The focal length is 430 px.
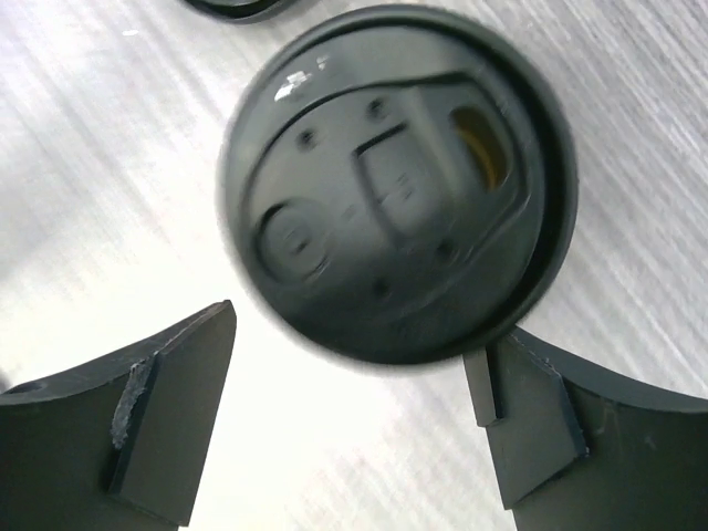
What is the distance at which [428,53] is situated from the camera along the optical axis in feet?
0.284

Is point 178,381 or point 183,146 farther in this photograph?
point 183,146

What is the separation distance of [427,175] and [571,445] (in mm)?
59

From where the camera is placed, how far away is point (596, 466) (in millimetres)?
70

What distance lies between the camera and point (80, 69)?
8.82 inches

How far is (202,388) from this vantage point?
12.2 centimetres

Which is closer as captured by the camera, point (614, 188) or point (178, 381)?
point (178, 381)

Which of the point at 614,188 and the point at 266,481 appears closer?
the point at 614,188

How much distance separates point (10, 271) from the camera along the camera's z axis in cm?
26.0

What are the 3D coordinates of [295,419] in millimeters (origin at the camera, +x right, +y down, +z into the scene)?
(-32, 82, 229)

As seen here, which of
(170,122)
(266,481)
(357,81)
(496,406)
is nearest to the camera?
(357,81)

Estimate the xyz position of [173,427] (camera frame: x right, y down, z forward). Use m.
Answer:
(-0.043, 0.039, 0.102)

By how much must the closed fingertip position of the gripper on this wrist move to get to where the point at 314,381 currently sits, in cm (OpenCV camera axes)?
(-1.8, 4.1, 7.3)

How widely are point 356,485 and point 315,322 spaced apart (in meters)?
0.161

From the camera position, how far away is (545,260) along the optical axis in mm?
93

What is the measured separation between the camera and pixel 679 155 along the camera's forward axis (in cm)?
16.6

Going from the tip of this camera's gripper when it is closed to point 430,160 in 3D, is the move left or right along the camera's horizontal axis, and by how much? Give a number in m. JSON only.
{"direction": "right", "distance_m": 0.018}

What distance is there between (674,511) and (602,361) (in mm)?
144

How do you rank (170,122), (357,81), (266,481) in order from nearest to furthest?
(357,81)
(170,122)
(266,481)

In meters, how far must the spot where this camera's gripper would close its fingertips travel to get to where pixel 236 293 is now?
0.096

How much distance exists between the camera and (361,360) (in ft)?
0.339

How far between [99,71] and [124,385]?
20.7 centimetres

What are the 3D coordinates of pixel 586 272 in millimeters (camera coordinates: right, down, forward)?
(98, 3, 182)

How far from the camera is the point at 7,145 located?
244 millimetres

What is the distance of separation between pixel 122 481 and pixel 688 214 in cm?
20.5

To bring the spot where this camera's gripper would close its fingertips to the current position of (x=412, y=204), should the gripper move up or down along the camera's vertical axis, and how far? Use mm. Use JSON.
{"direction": "up", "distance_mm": 31}

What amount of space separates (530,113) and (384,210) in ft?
0.114
